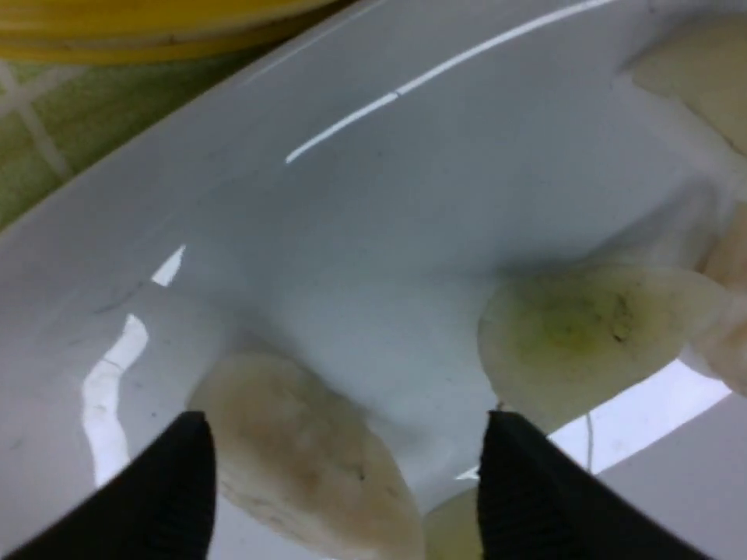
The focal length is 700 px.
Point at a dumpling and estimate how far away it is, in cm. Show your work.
Location: (310, 475)
Endpoints: (269, 526), (358, 410)
Apparent size = sqrt((358 - 269)^2 + (526 - 410)^2) = 146 px
True size ≈ 3.1 cm
Depth = focal length * true size / apparent size = 700 * 3.1 / 146 = 14.9 cm
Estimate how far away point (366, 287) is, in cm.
14.7
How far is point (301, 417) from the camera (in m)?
0.138
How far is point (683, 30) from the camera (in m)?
0.138
